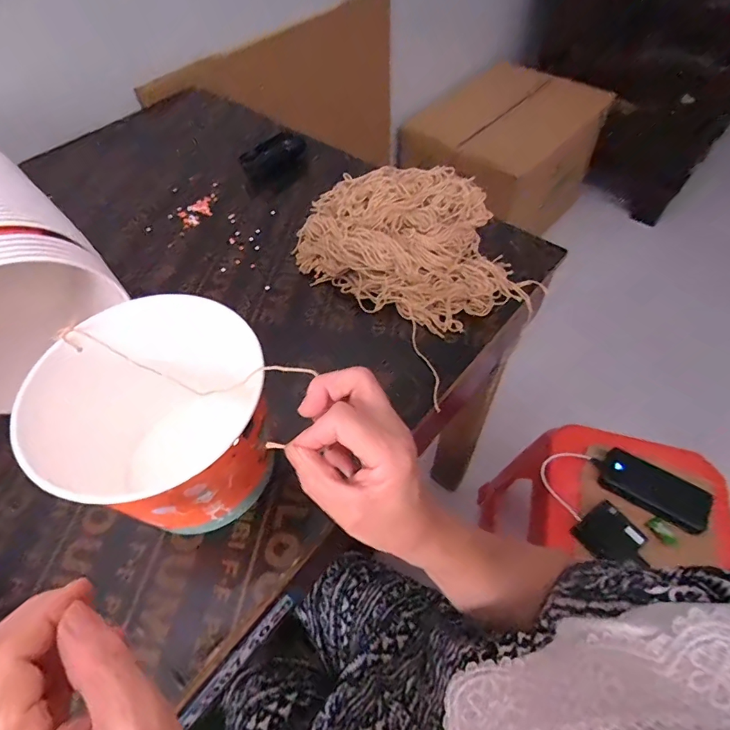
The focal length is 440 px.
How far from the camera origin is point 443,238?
52.1 centimetres

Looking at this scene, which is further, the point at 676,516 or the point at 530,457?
the point at 530,457

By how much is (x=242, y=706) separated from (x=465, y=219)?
67.4 centimetres

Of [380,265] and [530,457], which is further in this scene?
[530,457]

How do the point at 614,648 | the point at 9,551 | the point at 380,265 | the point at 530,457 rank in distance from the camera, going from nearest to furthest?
the point at 614,648
the point at 9,551
the point at 380,265
the point at 530,457

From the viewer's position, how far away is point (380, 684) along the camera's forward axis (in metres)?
0.41

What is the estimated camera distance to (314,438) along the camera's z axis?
10.82 inches

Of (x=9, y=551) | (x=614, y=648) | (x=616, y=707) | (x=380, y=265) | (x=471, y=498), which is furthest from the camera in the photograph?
(x=471, y=498)

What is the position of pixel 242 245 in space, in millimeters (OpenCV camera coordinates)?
(-168, -163, 598)

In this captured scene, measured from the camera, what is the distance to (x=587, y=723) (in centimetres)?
21.6

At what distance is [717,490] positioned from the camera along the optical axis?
70.6cm

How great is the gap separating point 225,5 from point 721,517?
1172 millimetres

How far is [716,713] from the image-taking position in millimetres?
191

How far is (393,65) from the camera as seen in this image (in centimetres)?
70.1

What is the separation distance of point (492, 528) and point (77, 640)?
1.02 metres

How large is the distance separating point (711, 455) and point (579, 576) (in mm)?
873

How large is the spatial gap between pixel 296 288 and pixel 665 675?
474 millimetres

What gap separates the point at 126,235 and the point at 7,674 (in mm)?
580

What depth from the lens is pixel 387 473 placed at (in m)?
0.26

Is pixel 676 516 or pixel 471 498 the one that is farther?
pixel 471 498

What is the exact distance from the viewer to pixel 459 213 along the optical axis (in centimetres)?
54.1

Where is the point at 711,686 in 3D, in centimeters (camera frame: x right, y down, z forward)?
(15.7, 14.6, 19.8)

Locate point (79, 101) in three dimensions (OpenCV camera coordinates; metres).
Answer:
(-0.544, -0.504, 0.835)
